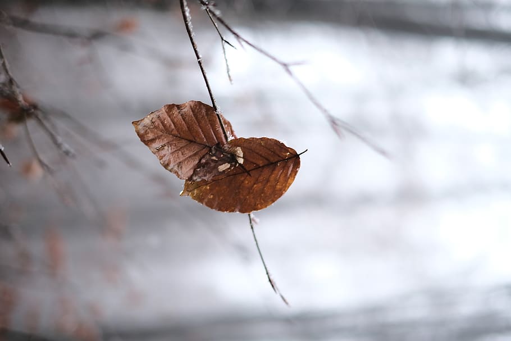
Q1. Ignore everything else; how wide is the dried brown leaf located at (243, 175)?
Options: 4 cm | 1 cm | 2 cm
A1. 4 cm

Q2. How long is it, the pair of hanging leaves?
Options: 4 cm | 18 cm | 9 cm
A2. 9 cm

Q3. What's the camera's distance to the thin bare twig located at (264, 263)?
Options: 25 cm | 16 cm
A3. 25 cm

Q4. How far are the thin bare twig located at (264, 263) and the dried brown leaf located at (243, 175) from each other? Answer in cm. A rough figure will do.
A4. 5 cm

